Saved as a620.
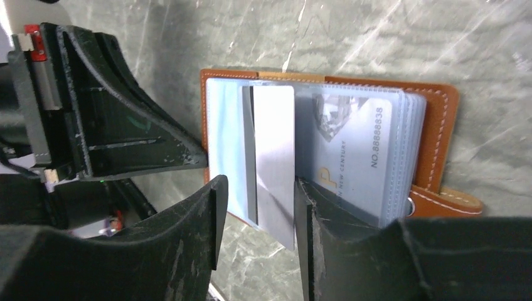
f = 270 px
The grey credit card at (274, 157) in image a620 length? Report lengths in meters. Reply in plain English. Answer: The longest measurement of the grey credit card at (274, 157) in image a620 is around 0.088 metres.
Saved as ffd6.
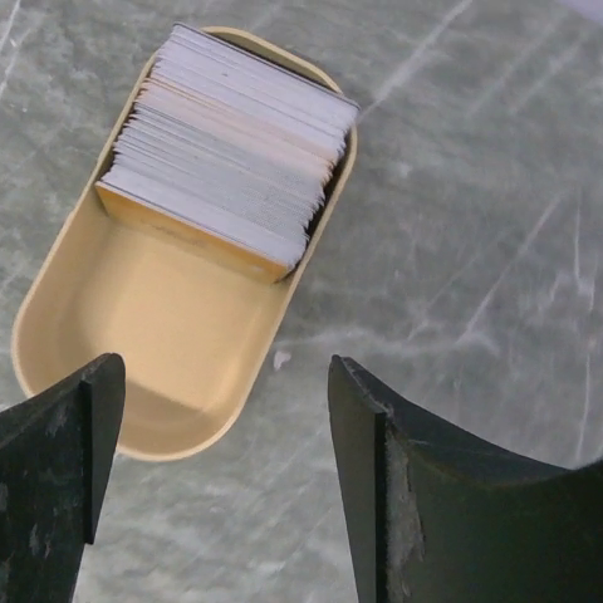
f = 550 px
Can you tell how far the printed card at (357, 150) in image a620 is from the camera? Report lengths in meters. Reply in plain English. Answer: In camera coordinates, the printed card at (357, 150) in image a620 has a depth of 0.114 metres.
